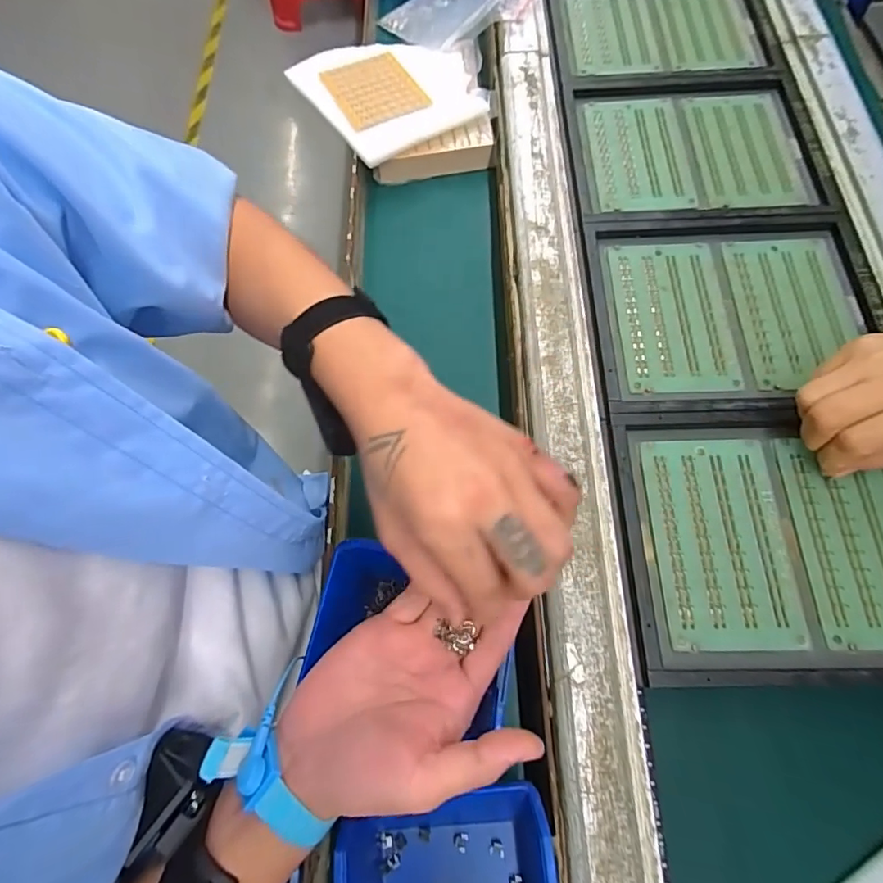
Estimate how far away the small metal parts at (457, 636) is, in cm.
30.0
